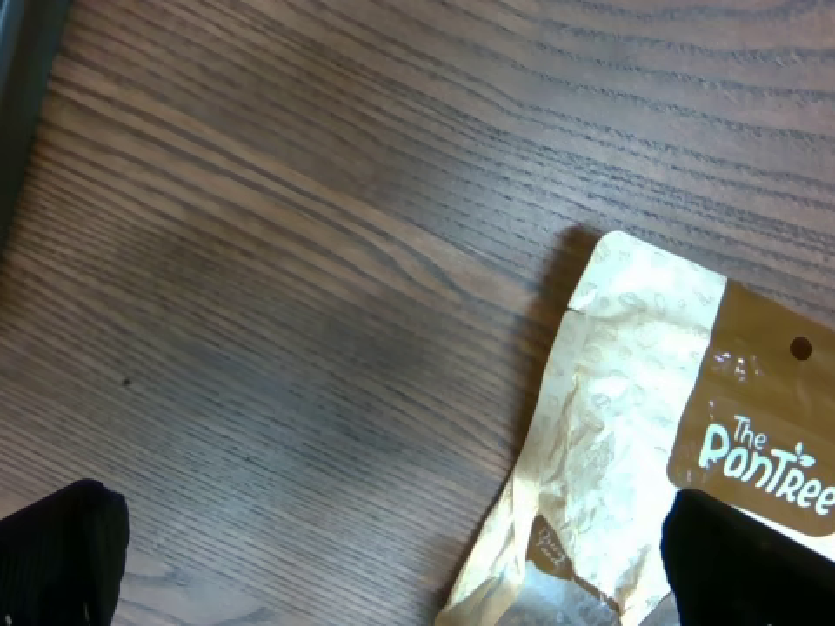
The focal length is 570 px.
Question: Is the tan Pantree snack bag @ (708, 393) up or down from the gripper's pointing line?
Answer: Move the gripper down.

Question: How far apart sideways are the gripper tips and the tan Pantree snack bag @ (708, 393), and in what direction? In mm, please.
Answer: 99mm right, approximately.

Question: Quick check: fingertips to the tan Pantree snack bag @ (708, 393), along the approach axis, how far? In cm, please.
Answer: 7.4cm or so.

